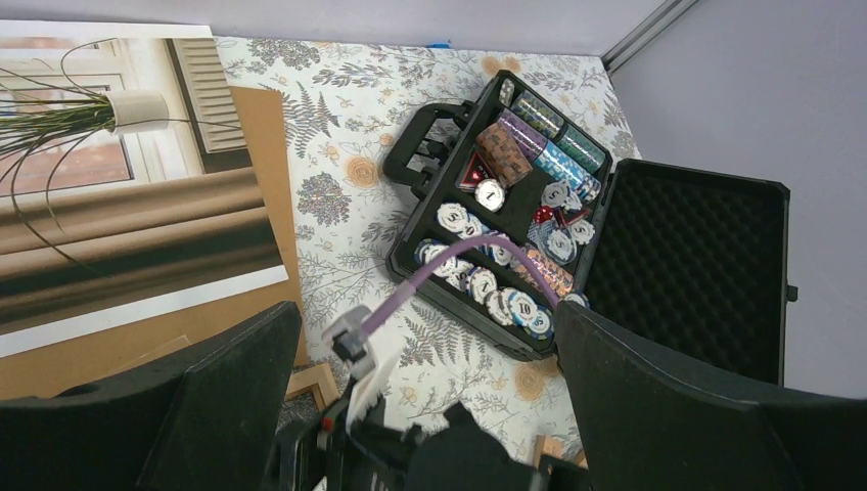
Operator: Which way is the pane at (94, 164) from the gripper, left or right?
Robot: Left.
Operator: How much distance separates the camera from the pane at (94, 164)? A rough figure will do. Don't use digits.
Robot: Thirty-nine centimetres.
